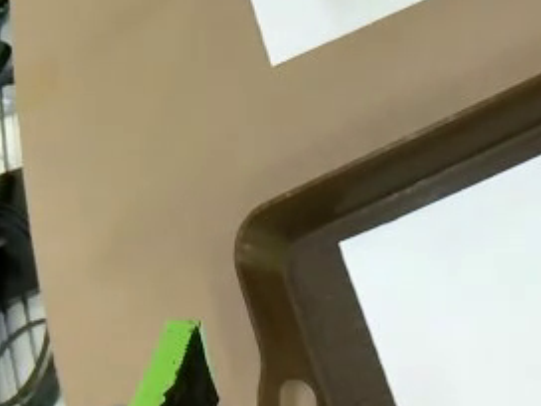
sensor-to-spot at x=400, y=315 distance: 15.8 in
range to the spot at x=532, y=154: 15.7 in
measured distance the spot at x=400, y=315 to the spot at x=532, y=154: 4.8 in
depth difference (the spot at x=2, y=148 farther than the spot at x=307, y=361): 14.4 in
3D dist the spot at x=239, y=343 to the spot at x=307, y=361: 1.9 in
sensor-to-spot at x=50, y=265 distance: 20.4 in
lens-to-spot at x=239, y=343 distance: 17.4 in
